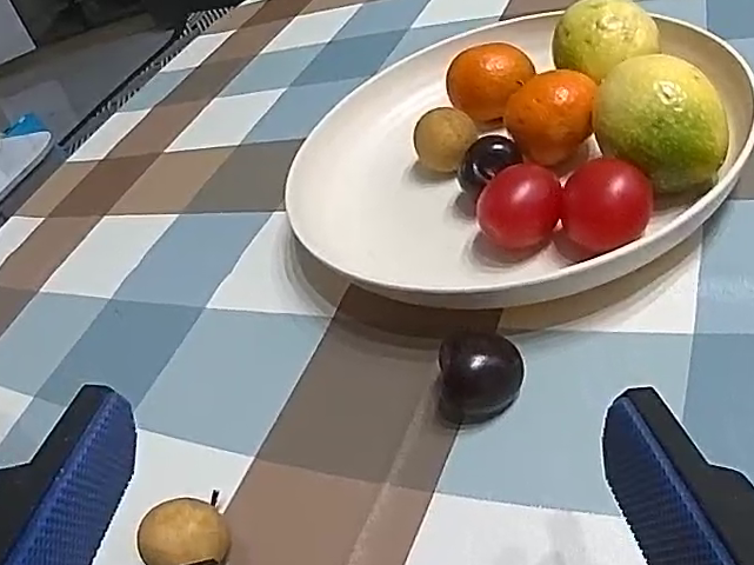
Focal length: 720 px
When the loose dark plum is moved to the cream plate @ (335, 208), does it go right or left in the photo?
left

Does the cream plate @ (335, 208) have to move farther from or closer to the camera to get to the loose dark plum?
closer

Does the loose dark plum need to move down or up in the image so that it reaches the cream plate @ (335, 208)?
up

Is the loose dark plum too wide for the fingers, given they open to 4 centimetres? True or false?
False

